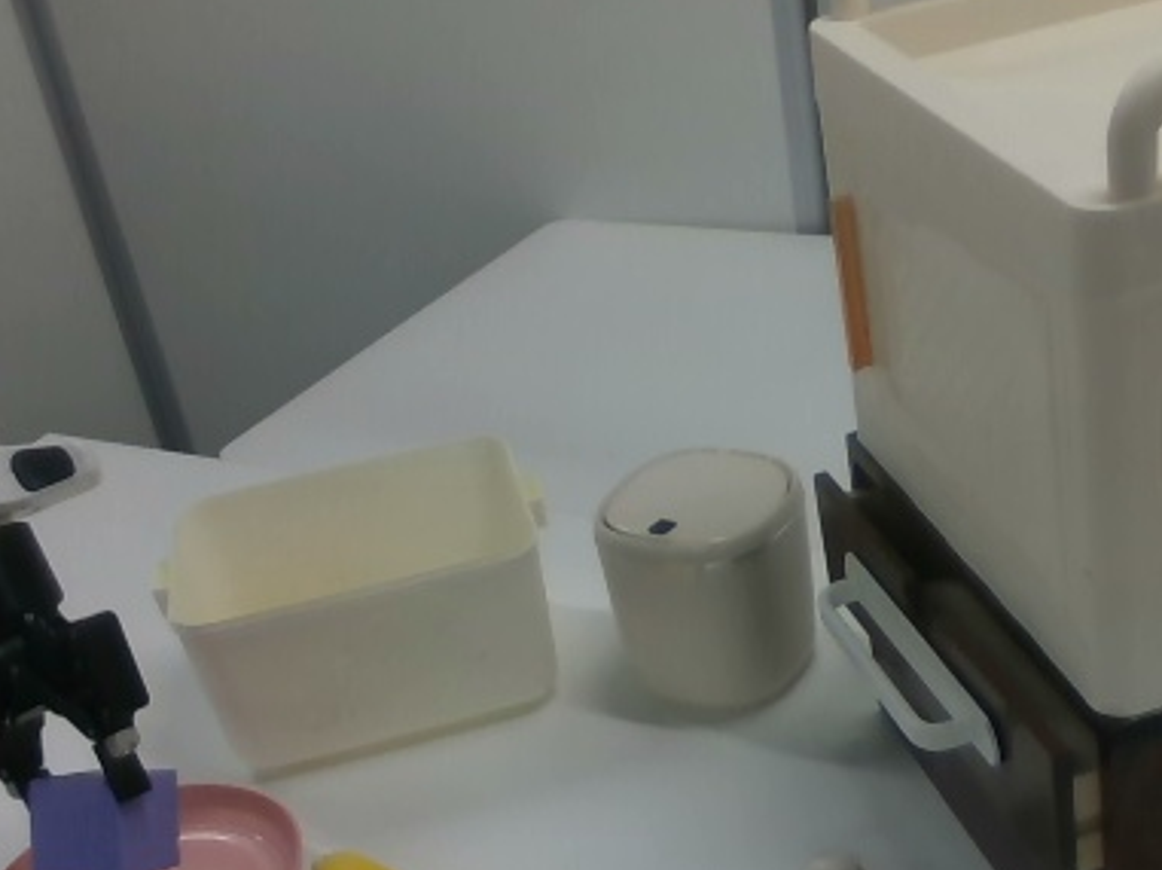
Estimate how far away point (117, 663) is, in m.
1.052
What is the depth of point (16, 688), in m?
1.071
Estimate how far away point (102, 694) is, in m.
1.043
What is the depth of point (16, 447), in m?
1.053
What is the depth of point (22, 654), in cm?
106.1
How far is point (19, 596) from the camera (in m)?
1.049
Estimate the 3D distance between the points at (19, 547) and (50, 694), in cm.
8.6
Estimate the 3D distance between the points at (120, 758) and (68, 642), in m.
0.072
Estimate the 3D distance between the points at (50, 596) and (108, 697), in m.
0.074
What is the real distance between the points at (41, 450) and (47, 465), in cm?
0.9
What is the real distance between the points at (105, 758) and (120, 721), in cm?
2.4
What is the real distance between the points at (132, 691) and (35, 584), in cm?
8.2
